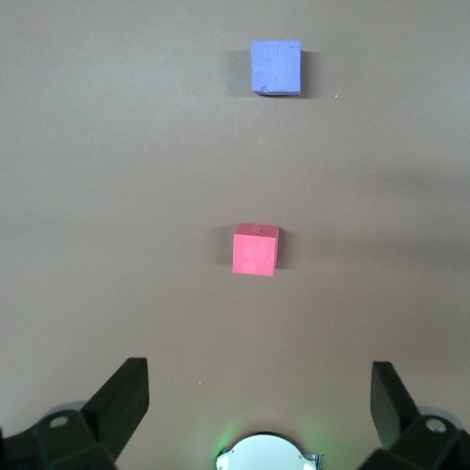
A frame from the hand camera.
The along-axis distance from the fingertips to the pinkish-red cube at (256, 242) works out to 37.6 cm.
The along-axis distance from the fingertips to the purple-blue cube at (275, 59) works out to 32.6 cm.
Aligning the claw with the pinkish-red cube at (256, 242) in the gripper's own frame takes 3.0 cm to the left and 2.5 cm up.
In this camera frame, the fingers aim at the purple-blue cube at (275, 59) once they move up.
